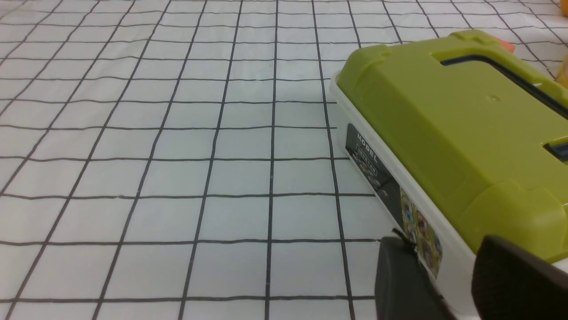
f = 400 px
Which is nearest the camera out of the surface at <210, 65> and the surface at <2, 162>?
the surface at <2, 162>
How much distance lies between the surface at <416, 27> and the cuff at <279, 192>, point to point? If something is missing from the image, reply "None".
None
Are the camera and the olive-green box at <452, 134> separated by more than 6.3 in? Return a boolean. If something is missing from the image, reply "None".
true
